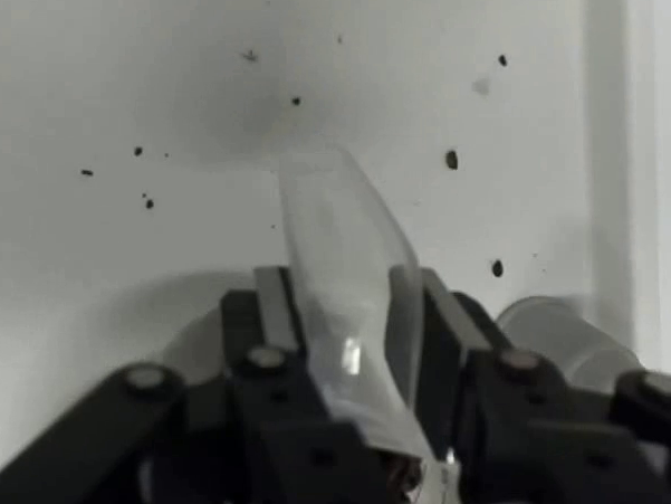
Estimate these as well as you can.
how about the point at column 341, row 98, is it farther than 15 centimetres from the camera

yes

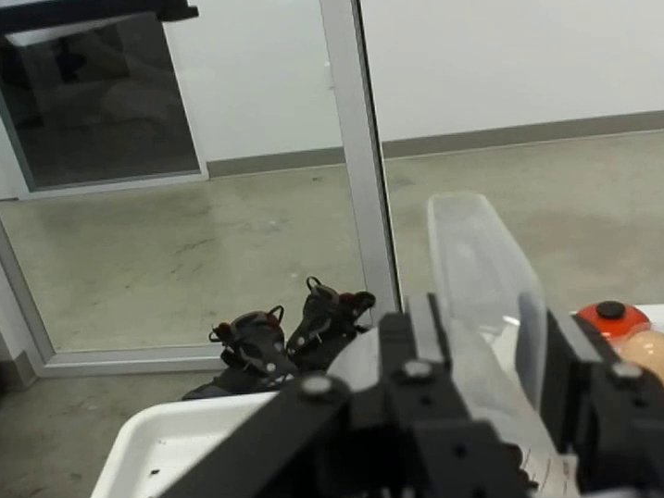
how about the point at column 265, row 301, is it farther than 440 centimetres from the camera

no

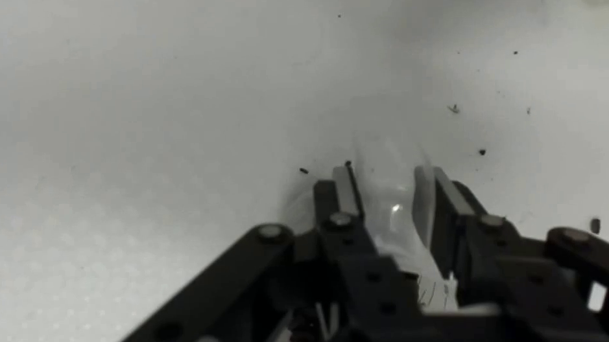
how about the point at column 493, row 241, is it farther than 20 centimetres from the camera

no

